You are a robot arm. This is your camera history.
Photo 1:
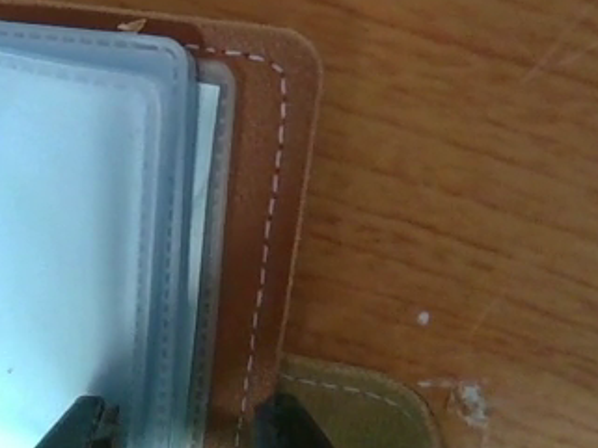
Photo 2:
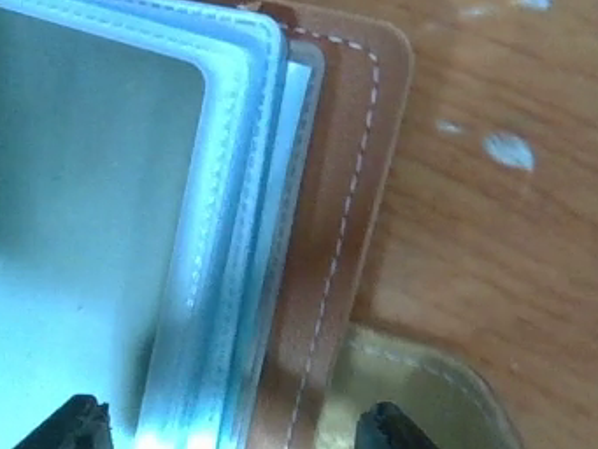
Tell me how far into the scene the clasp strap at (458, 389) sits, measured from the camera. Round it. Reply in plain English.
Close to 4 inches.
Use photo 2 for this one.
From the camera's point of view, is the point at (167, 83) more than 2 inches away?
yes
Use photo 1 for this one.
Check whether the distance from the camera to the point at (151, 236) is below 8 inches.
yes
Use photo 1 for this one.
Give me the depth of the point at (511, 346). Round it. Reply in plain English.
Maybe 4 inches.
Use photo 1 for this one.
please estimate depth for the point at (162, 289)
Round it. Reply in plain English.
It's about 3 inches away.
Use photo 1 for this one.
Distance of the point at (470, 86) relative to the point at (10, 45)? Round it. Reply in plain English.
About 2 inches, straight-line.
